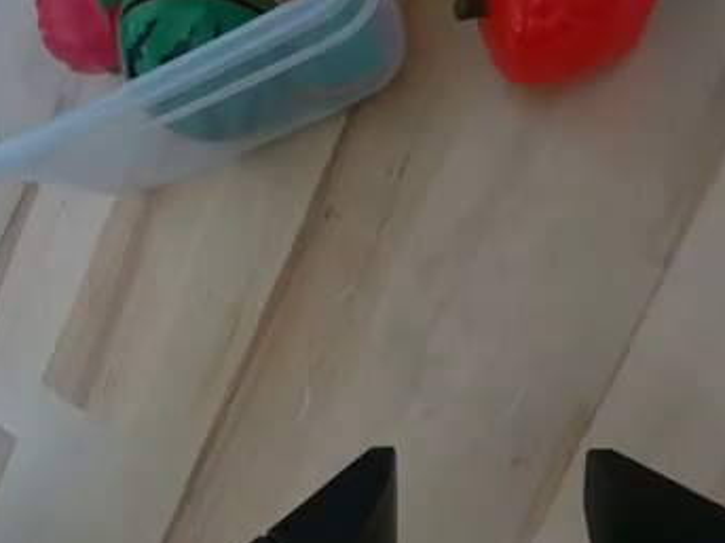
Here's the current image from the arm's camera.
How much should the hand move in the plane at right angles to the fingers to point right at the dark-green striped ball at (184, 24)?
left: 95 mm, up: 86 mm
